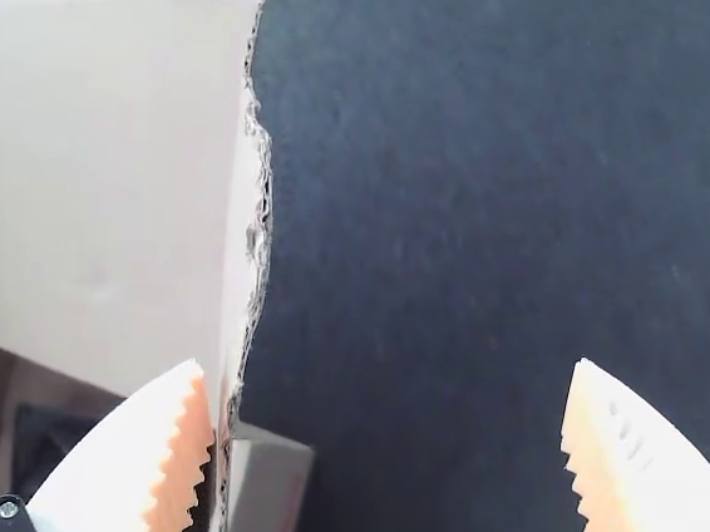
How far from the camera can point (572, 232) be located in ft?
0.960

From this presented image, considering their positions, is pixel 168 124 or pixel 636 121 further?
pixel 636 121

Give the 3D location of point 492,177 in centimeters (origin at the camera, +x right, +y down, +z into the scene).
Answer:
(6.2, -4.0, 30.7)

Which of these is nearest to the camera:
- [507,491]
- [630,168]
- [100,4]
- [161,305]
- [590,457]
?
[590,457]

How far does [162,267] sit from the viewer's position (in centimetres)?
19.2

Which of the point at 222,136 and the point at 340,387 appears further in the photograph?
the point at 340,387

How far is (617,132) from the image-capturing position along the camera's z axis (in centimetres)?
30.3

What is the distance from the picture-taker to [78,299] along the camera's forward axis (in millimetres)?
205

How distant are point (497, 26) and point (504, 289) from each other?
5.52 inches

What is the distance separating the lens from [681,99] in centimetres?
30.3

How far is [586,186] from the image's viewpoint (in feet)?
0.977

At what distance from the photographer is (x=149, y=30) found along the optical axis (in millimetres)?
171

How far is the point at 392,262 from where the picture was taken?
0.993ft

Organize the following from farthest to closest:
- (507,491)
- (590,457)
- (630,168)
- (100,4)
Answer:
(630,168) > (507,491) > (100,4) > (590,457)

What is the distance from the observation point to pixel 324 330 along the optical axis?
298 millimetres

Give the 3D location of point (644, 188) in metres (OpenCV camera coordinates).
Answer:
(0.132, -0.036, 0.293)

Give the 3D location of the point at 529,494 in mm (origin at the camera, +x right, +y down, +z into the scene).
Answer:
(71, 94, 262)

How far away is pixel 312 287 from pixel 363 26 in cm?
14.3

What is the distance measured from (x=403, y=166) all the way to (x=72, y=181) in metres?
0.165

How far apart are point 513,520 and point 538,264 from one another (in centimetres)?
11.0

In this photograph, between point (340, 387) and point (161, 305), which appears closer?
point (161, 305)

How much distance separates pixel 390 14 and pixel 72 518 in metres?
0.312

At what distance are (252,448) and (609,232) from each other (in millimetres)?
181
